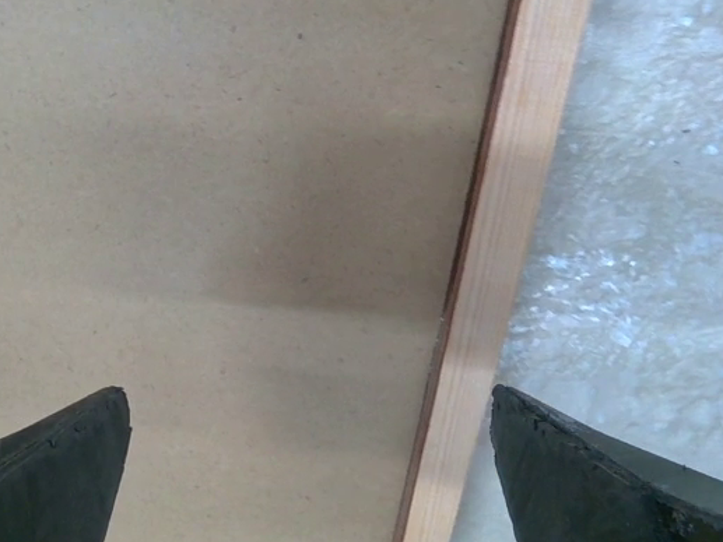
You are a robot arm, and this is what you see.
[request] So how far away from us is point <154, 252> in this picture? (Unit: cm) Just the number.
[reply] 18.1
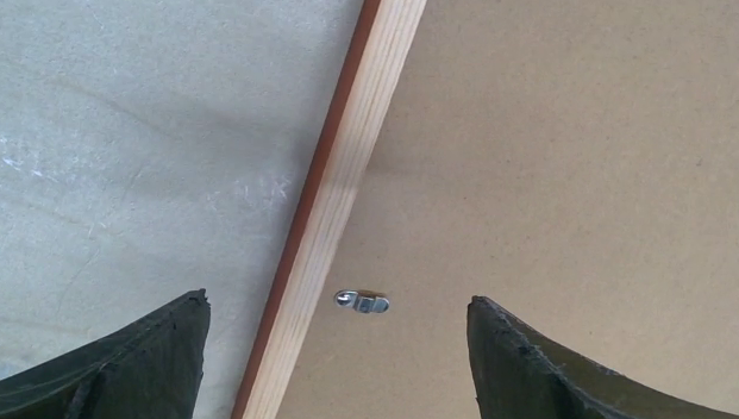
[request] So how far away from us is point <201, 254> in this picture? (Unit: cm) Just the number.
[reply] 19.3
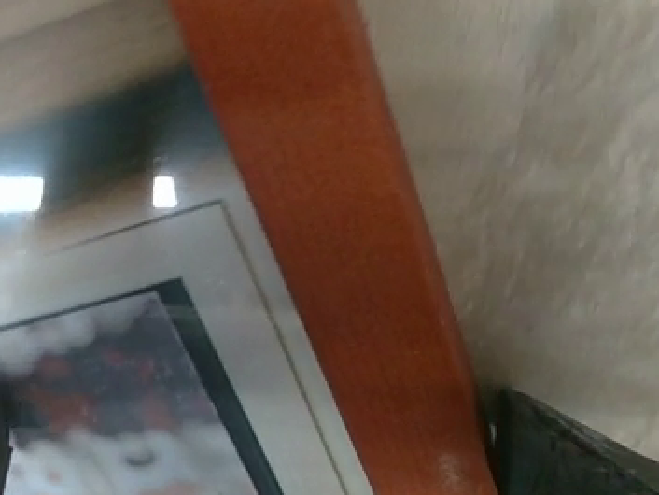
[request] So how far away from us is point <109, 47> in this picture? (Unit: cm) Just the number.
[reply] 11.9
